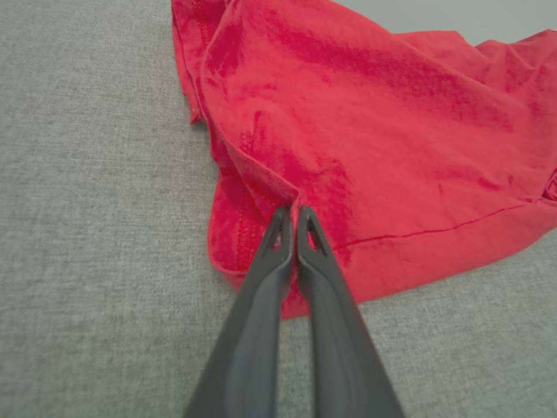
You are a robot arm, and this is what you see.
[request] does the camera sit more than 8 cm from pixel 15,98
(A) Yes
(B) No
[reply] A
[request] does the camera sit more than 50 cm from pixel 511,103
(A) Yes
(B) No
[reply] B
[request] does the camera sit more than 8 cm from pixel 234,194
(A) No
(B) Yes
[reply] B
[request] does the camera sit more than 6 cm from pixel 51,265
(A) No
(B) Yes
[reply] B
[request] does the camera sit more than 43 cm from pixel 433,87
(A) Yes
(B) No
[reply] B
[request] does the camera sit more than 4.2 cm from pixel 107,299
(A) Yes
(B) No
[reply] A
